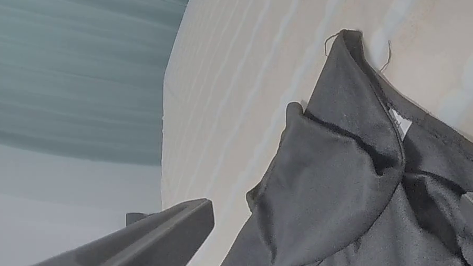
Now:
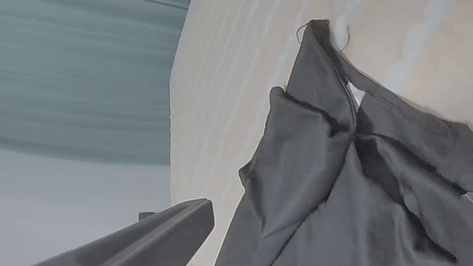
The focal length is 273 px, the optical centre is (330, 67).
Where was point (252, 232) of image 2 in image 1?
[259, 262]
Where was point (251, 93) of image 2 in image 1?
[259, 105]
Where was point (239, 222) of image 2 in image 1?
[242, 246]
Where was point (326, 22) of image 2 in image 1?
[358, 34]
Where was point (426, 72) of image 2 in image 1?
out of view
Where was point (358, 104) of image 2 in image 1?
[404, 135]
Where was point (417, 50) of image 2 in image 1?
out of view
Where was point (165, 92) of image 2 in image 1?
[158, 91]
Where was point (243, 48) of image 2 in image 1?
[250, 54]
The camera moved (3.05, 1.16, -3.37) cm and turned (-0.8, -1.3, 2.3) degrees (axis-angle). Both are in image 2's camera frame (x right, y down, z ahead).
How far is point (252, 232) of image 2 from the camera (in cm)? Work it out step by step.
Same point in image 1: (259, 262)
Lens distortion: too large to triangulate
Depth by eye: about 28.3 cm
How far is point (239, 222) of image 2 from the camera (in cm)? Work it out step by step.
Same point in image 1: (242, 246)
Lens distortion: too large to triangulate
Depth by eye: about 32.1 cm
